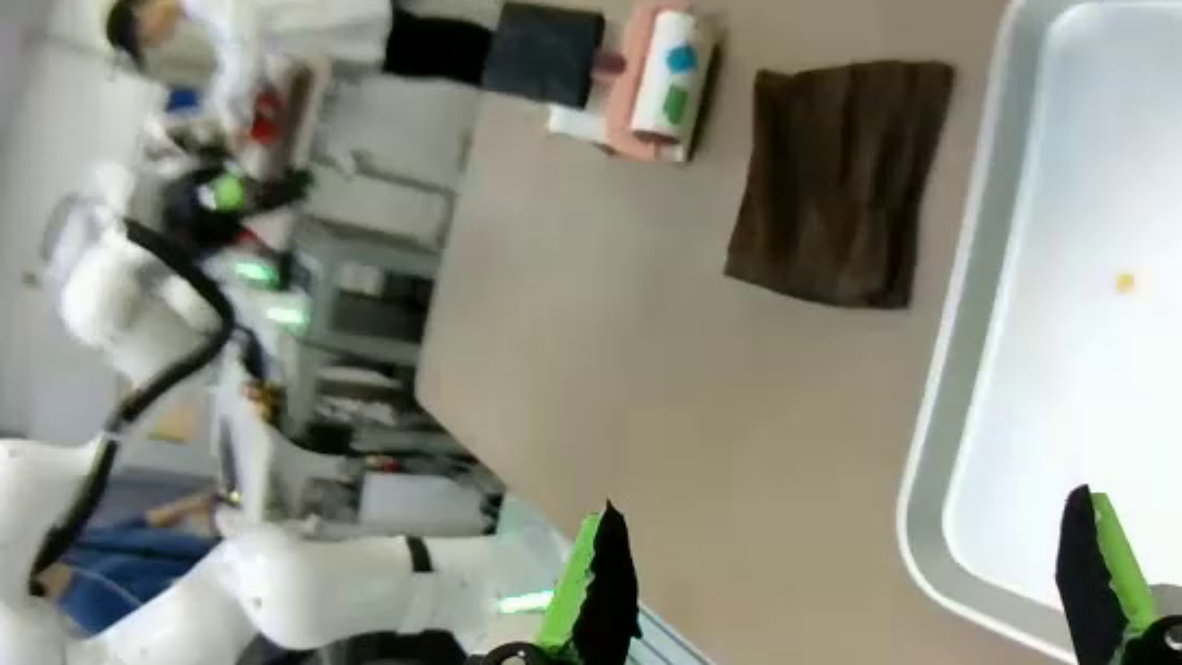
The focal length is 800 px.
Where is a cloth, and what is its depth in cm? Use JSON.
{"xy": [845, 136], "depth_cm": 50.4}
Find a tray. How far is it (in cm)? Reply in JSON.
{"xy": [1180, 210], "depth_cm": 33.8}
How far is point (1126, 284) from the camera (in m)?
0.356
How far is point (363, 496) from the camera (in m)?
2.195
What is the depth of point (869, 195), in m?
0.474
